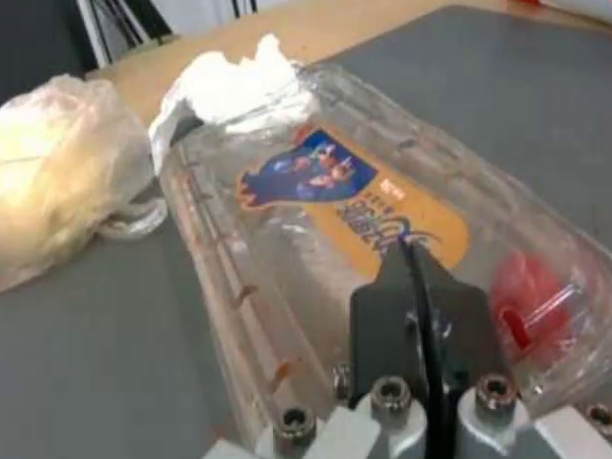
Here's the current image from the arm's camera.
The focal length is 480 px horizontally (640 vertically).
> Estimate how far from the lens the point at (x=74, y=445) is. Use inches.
I'd say 7.2 in.
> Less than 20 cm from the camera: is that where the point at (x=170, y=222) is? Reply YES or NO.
NO
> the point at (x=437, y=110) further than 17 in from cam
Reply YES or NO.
NO
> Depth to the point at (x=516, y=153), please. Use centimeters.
About 25.5 cm.
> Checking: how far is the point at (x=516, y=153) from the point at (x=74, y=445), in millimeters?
Around 232 mm, point to point.
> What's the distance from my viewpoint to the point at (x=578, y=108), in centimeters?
Its depth is about 27.6 cm.
